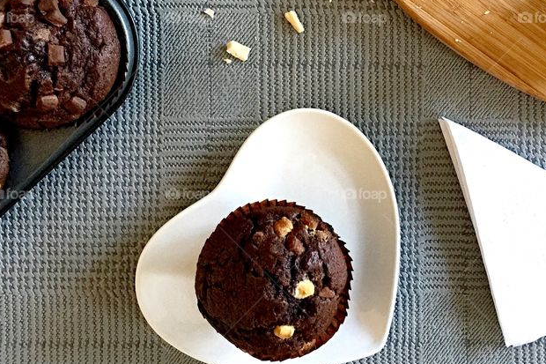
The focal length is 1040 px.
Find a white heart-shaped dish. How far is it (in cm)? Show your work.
Pixel: (313, 183)
Edge pixels: (157, 331), (384, 165)
Apparent size = √((384 − 157)² + (331 − 165)²) = 281 px
Physical size ≈ 13.8 cm
Distance from the camera = focal length × physical size / apparent size = 1040 × 13.8 / 281 = 51.1 cm
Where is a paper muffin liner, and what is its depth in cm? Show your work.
Pixel: (342, 299)
Edge pixels: (273, 200), (329, 338)
Apparent size = √((329 − 273)² + (338 − 200)²) = 149 px
Physical size ≈ 7.0 cm
Distance from the camera = focal length × physical size / apparent size = 1040 × 7.0 / 149 = 48.9 cm
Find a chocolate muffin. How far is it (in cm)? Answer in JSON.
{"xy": [39, 52], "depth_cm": 47.2}
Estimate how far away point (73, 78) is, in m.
0.478
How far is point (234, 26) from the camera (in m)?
0.517
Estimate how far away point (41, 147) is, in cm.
49.7
